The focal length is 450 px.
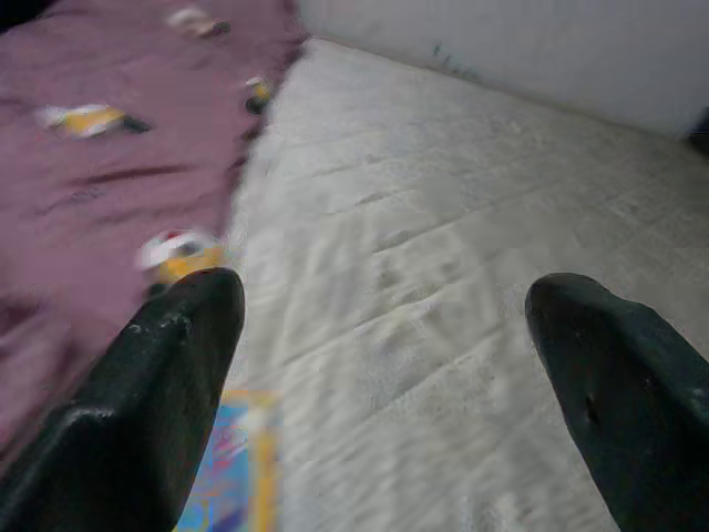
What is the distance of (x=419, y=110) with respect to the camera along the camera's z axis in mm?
1036

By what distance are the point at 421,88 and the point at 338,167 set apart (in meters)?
0.514

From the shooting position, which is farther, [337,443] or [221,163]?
[221,163]

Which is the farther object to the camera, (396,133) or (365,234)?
(396,133)

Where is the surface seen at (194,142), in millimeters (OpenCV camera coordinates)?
(-246, -187, 670)

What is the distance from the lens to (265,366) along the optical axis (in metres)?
0.455

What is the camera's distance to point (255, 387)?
436mm

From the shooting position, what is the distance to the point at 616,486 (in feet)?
0.231

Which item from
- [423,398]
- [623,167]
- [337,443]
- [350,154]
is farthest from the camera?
[623,167]

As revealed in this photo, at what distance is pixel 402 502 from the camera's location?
1.278 feet

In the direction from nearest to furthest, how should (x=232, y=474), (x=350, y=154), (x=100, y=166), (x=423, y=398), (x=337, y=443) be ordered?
(x=232, y=474) < (x=337, y=443) < (x=423, y=398) < (x=100, y=166) < (x=350, y=154)

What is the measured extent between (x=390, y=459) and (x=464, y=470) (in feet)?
0.239

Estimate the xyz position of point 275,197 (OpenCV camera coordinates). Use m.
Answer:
(-0.123, -0.103, 0.662)

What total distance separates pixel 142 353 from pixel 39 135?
0.681 m

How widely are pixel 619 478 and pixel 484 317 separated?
53.3cm

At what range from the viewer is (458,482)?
0.415 metres

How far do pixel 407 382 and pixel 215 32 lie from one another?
883 mm

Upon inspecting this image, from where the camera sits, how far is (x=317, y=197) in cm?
68.8

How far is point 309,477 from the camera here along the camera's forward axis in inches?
15.23

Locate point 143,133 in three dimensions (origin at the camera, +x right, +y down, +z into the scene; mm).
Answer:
(-317, -197, 657)

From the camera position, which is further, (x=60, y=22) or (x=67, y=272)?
(x=60, y=22)

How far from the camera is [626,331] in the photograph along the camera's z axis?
0.222 feet

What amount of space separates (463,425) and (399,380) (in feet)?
0.257
